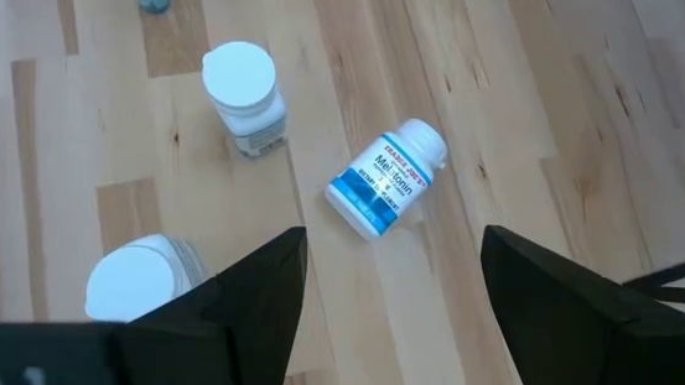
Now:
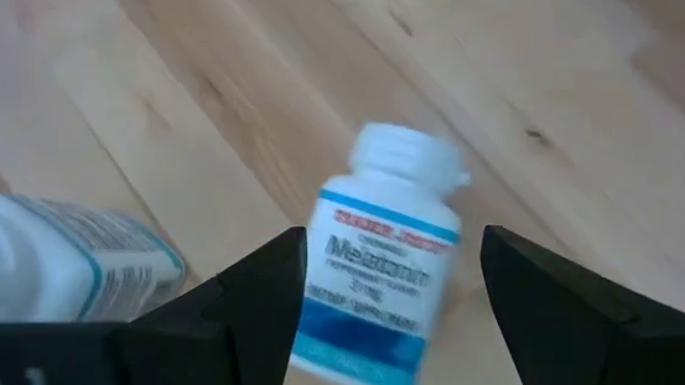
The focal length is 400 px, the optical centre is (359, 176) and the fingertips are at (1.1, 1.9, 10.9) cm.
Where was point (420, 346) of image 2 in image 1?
[395, 217]
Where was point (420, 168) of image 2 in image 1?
[429, 148]
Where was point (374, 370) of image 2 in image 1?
[372, 217]
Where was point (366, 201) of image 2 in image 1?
[401, 148]
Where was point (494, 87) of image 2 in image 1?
[474, 136]
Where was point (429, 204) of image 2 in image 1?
[425, 165]
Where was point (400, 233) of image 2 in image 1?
[409, 168]
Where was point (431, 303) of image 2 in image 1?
[407, 202]
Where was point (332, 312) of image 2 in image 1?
[365, 184]
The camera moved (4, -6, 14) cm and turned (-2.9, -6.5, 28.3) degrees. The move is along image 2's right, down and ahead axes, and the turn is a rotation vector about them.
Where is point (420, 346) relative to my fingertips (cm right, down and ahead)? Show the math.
In image 1: (395, 217)
Lens distortion: small
Without the rotation = (395, 217) rotated by (2.9, 6.5, -28.3) degrees = (450, 165)
Disparity in y = 165 − 346 = -181 px
Pixels from centre = 165 − 176 = -11 px
Depth = (focal length × move down − pixels from centre × move ahead) ÷ disparity = (400 × (-6) − (-11) × 14) ÷ (-181) = (-2400 − (-154)) ÷ (-181) = -2246 ÷ (-181) = 12.4 cm
Right of the camera = (x − centre x) × depth ÷ focal length = (420 − 359) × 12.4 ÷ 400 = 1.9 cm
Down from the camera = (y − centre y) × depth ÷ focal length = (346 − 176) × 12.4 ÷ 400 = 5.3 cm
From the fingertips = (right, down, depth) − fingertips = (1.9, 5.3, 12.4) − (1.1, 1.9, 10.9) = (0.8, 3.4, 1.5) cm
Between the fingers? no
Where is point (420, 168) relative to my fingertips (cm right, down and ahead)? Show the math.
In image 1: (429, 148)
Lens distortion: small
Without the rotation = (429, 148) rotated by (2.9, 6.5, -28.3) degrees = (448, 85)
Disparity in y = 85 − 168 = -83 px
Pixels from centre = 85 − 176 = -91 px
Depth = (focal length × move down − pixels from centre × move ahead) ÷ disparity = (400 × (-6) − (-91) × 14) ÷ (-83) = (-2400 − (-1274)) ÷ (-83) = -1126 ÷ (-83) = 13.6 cm
Right of the camera = (x − centre x) × depth ÷ focal length = (420 − 359) × 13.6 ÷ 400 = 2.1 cm
Down from the camera = (y − centre y) × depth ÷ focal length = (168 − 176) × 13.6 ÷ 400 = -0.3 cm
From the fingertips = (right, down, depth) − fingertips = (2.1, -0.3, 13.6) − (1.1, 1.9, 10.9) = (1.0, -2.2, 2.7) cm
Between the fingers? no
